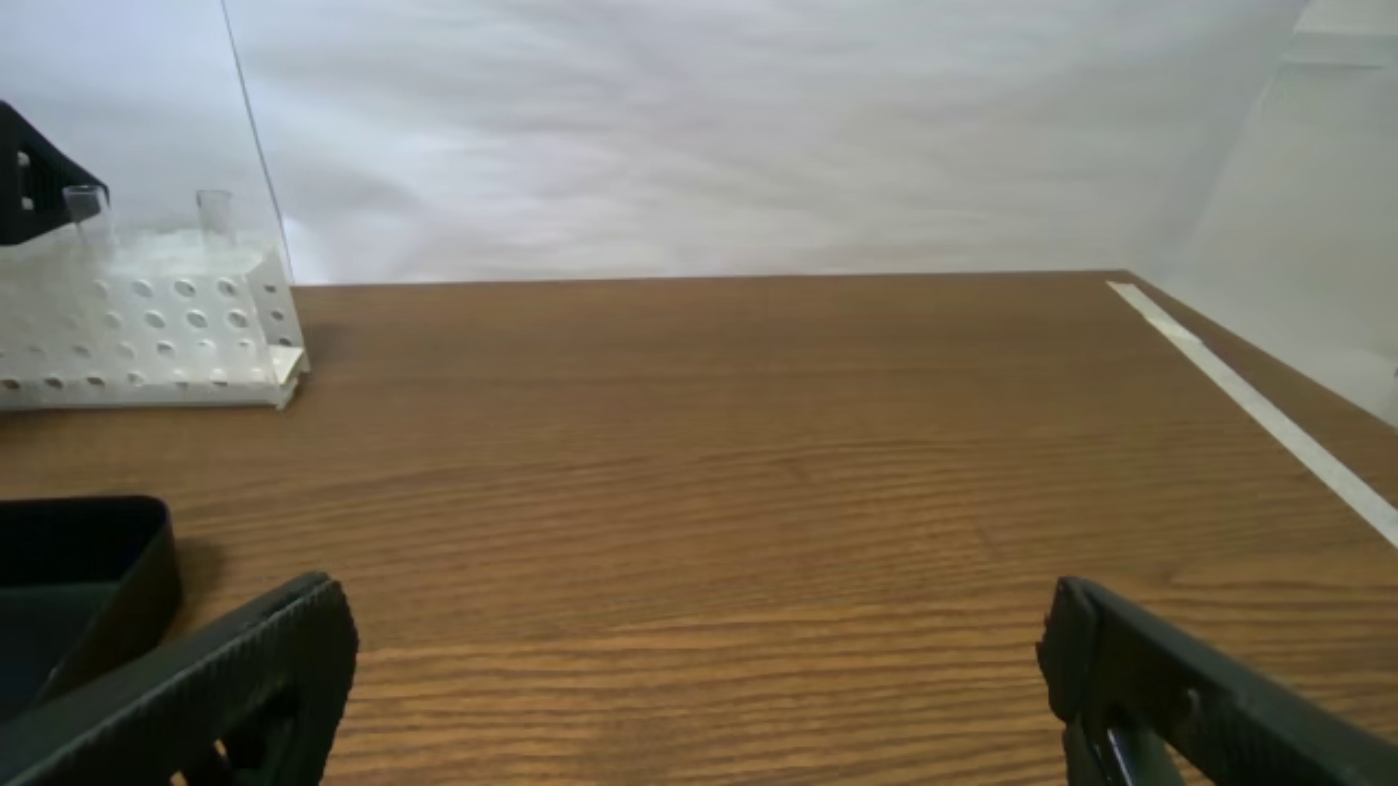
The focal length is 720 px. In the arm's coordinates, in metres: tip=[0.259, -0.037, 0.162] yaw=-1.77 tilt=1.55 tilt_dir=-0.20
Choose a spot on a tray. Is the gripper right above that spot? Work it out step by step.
Tray: pixel (88, 562)
Going straight down, the gripper lands: below the image
Gap right in the image: about -0.260 m
Gap up in the image: about 0.157 m
Image right, in the arm's axes = (cos(yaw), sin(yaw)) = (cos(-1.77), sin(-1.77)) = (-0.198, -0.980)
Image up, in the arm's axes = (-sin(yaw), cos(yaw)) = (0.980, -0.198)
Move = gap right * image right + gap up * image up = -0.260 * (-0.198, -0.980) + 0.157 * (0.980, -0.198) = (0.205, 0.224) m
Goal = tip + move = (0.259, -0.037) + (0.205, 0.224) = (0.464, 0.187) m
Distance to move = sqrt(0.205^2 + 0.224^2) = 0.304 m
Lined up (within 0.02 m)? 0.304 >= 0.02, so no
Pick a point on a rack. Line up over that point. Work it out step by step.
Rack: pixel (151, 328)
Going straight down, the gripper lands: below the image
Gap right in the image: about -0.312 m
Gap up in the image: about 0.296 m
Image right, in the arm's axes = (cos(yaw), sin(yaw)) = (cos(-1.77), sin(-1.77)) = (-0.198, -0.980)
Image up, in the arm's axes = (-sin(yaw), cos(yaw)) = (0.980, -0.198)
Move = gap right * image right + gap up * image up = -0.312 * (-0.198, -0.980) + 0.296 * (0.980, -0.198) = (0.352, 0.247) m
Goal = tip + move = (0.259, -0.037) + (0.352, 0.247) = (0.611, 0.210) m
Distance to move = sqrt(0.352^2 + 0.247^2) = 0.430 m
Lined up before the move (within 0.02 m)? 0.430 >= 0.02, so no
